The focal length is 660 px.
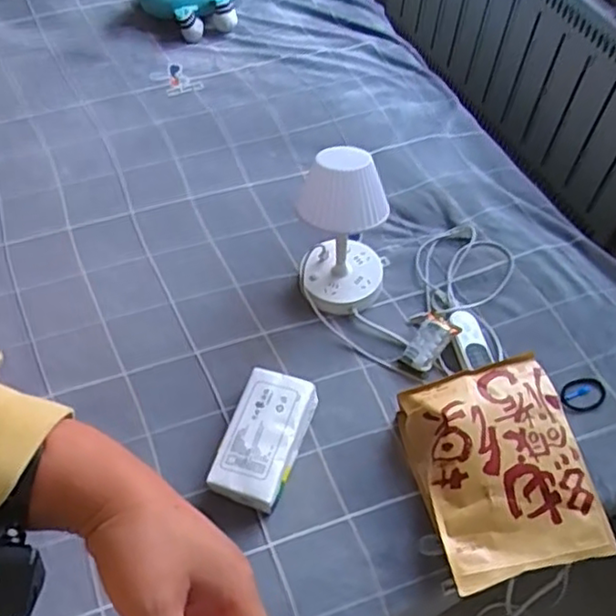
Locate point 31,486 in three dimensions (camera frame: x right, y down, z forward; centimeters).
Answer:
(-13.8, 8.9, 33.0)

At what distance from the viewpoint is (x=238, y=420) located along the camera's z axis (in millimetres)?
888

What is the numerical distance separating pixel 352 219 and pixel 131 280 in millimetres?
379

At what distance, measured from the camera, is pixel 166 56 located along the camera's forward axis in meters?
1.40

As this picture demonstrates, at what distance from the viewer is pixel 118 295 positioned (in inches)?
41.37

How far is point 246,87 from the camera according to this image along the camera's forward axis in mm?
1356

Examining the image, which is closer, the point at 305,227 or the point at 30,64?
the point at 305,227

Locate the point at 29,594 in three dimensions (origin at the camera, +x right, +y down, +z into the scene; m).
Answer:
(-0.137, 0.141, 0.325)

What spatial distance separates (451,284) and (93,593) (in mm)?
676

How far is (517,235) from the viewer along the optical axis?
1.11m

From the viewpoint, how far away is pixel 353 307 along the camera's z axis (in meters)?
1.04

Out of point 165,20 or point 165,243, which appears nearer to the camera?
point 165,243

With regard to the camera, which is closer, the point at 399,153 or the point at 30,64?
the point at 399,153

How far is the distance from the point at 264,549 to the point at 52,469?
549 millimetres

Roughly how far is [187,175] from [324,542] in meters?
0.71

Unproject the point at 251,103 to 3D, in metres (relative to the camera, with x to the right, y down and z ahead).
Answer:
(-0.114, -0.409, 1.319)

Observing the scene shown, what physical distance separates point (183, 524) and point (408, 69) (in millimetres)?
1289

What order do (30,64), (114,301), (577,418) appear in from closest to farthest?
1. (577,418)
2. (114,301)
3. (30,64)

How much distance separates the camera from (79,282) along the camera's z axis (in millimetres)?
1067

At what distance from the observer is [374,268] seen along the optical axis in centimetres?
106.4

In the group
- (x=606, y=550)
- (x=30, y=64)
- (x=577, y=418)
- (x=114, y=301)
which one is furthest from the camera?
(x=30, y=64)

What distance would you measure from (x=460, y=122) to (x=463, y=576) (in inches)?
35.42

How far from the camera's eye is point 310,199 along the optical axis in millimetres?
966
